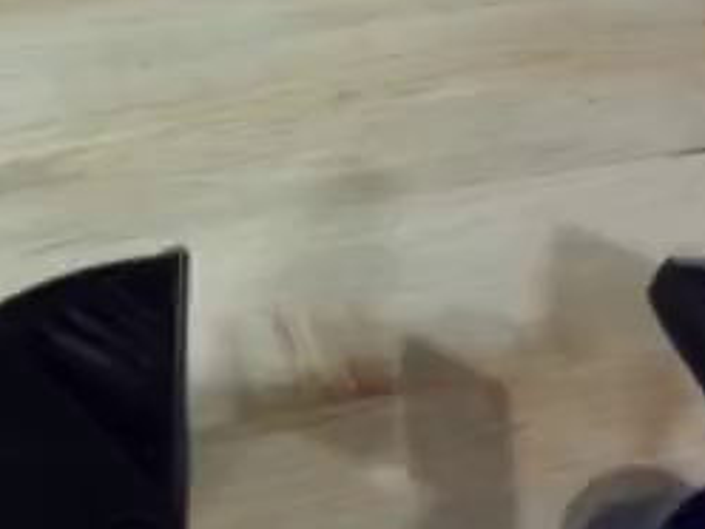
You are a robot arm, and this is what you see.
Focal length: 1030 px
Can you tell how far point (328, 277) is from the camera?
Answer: It's about 49.5cm away.
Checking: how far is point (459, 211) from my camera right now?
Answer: It's about 51.2cm away.
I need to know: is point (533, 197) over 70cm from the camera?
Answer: Nope
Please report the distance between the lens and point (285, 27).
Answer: I'd say 51.8cm.
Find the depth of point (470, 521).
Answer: The camera is 48.3cm from point (470, 521).
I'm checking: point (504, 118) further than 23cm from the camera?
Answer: Yep
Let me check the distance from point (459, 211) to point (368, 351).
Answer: It comes to 8.2cm.
